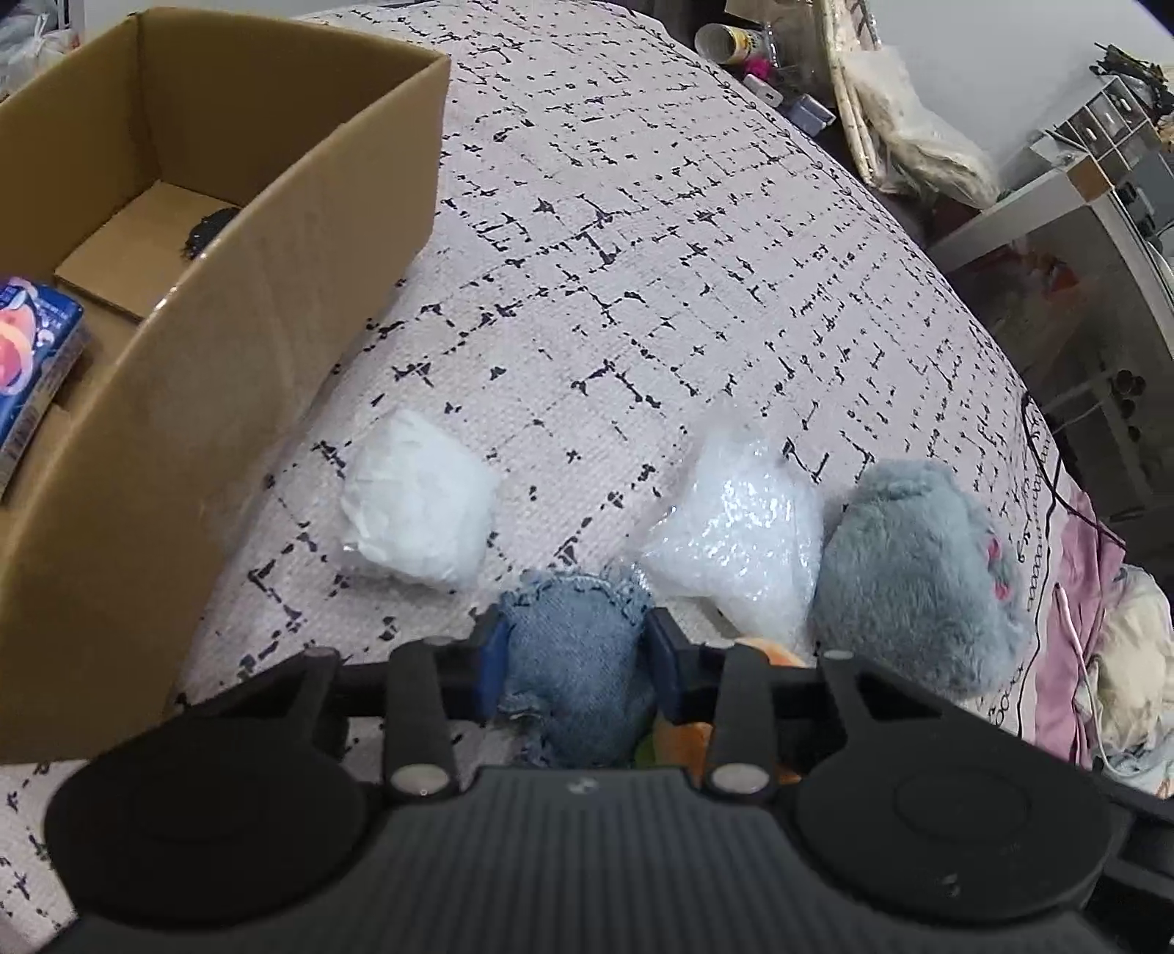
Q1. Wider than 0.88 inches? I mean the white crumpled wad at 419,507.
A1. Yes.

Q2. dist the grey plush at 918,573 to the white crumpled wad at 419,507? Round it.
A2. 6 inches.

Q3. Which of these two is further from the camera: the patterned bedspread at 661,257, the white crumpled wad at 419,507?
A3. The patterned bedspread.

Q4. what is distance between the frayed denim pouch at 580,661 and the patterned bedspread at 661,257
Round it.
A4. 8 inches.

